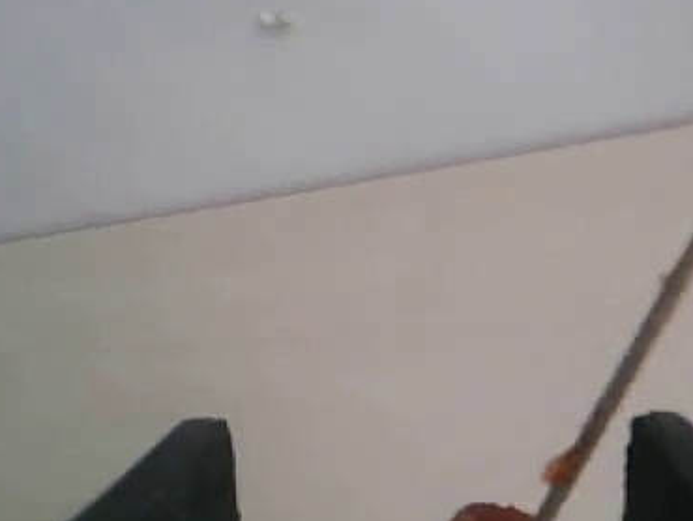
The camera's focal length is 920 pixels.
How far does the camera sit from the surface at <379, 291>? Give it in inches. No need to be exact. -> ~19 inches.
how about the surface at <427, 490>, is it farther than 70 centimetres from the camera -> No.
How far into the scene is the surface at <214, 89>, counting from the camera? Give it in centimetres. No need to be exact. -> ~50 centimetres.
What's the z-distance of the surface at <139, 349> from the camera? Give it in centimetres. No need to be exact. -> ~60 centimetres.
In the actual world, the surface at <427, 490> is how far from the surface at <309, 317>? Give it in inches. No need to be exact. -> ~5 inches.
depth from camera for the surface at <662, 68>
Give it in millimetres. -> ~387 millimetres.
